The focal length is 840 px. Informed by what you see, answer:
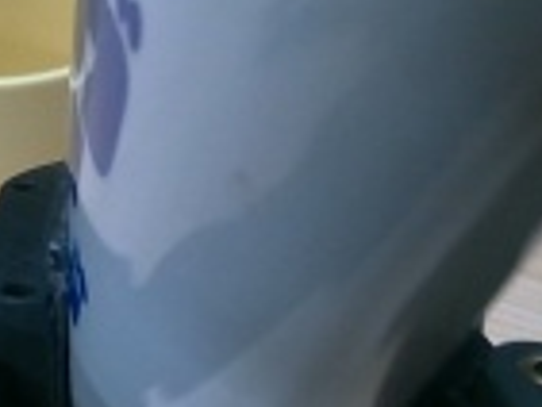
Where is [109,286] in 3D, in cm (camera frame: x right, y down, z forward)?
(-1.3, 0.7, 6.7)

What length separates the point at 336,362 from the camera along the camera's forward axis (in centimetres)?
6.4

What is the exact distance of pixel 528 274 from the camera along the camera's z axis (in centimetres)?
26.9

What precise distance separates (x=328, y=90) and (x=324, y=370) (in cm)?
2.5

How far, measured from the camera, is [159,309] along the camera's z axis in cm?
6.4

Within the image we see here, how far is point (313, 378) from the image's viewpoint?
0.065 meters

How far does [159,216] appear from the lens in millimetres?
59

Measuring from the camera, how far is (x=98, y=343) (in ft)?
0.233

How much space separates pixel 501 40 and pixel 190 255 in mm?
26

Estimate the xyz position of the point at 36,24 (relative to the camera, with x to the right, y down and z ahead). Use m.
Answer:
(-0.070, -0.054, 0.242)

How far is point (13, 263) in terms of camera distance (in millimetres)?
82

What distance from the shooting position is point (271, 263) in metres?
0.057

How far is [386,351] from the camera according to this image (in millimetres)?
64

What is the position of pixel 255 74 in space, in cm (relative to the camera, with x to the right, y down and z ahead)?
(-0.1, -0.7, 4.9)

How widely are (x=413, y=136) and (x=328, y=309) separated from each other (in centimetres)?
1.6
